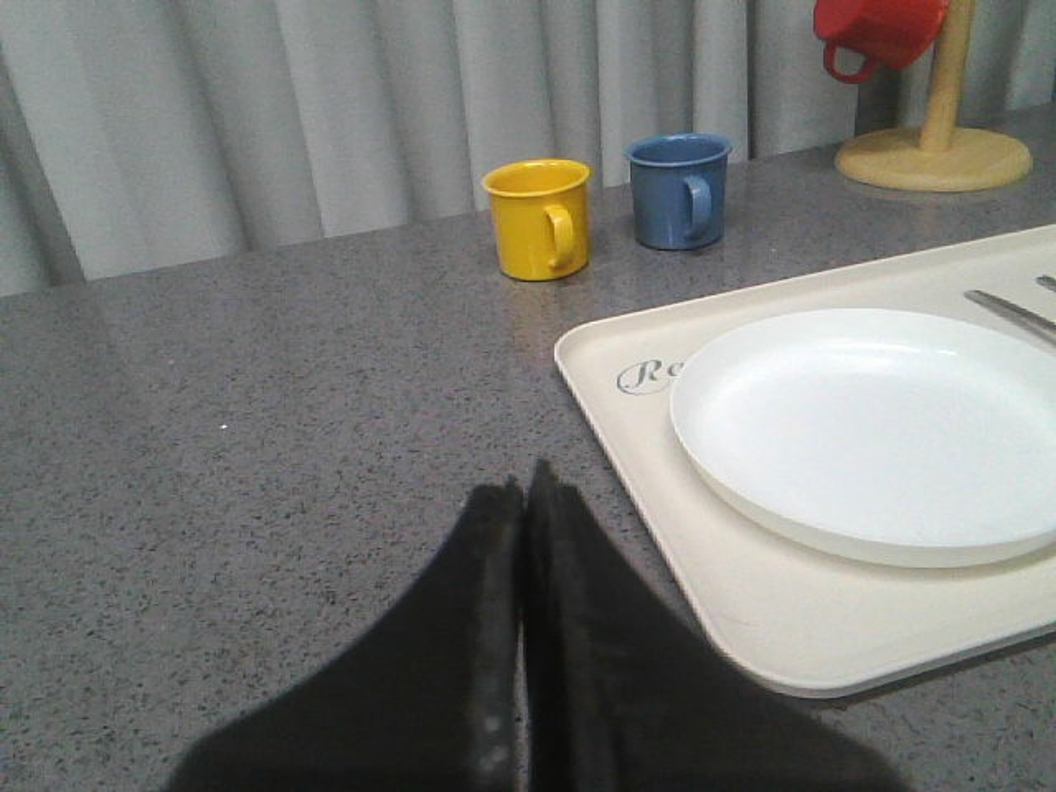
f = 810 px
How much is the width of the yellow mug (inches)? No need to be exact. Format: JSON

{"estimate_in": 3}

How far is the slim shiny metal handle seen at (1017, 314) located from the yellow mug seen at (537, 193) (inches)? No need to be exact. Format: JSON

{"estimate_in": 12}

